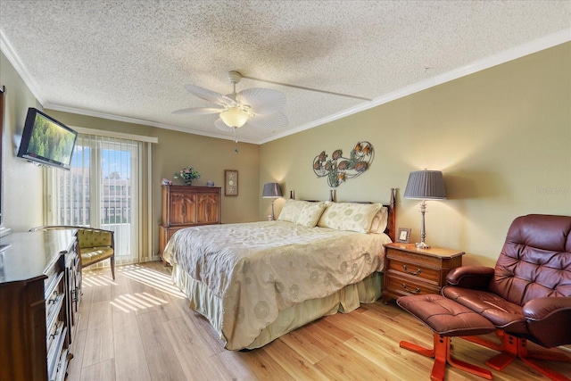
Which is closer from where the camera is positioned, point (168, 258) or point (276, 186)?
point (168, 258)

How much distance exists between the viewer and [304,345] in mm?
2049

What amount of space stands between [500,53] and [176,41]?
2.91 m

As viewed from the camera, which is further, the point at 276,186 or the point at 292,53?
the point at 276,186

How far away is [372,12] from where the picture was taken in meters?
1.74

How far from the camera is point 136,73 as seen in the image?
2627mm

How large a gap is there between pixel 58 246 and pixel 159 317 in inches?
48.0

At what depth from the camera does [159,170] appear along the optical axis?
14.9ft

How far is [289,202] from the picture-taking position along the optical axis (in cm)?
443

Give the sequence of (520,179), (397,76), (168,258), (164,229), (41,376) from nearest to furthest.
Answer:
(41,376) < (520,179) < (397,76) < (168,258) < (164,229)

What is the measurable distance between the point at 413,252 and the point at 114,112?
4.70 m

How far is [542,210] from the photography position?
2.10 m

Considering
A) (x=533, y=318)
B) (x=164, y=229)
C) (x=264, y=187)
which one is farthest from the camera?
(x=264, y=187)

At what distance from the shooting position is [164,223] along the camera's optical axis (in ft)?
14.5

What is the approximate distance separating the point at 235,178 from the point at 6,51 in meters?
3.76

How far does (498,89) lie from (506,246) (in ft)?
4.84

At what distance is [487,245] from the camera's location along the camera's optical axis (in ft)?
7.88

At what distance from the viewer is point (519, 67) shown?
2.21 m

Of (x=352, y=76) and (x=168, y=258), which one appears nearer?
(x=352, y=76)

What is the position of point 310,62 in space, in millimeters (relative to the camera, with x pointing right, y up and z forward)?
(239, 1252, 2383)

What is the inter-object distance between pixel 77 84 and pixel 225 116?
2016mm

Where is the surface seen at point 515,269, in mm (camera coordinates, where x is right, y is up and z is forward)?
(1916, -662, 2039)

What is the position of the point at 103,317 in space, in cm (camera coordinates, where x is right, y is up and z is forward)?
(-183, -128, 247)
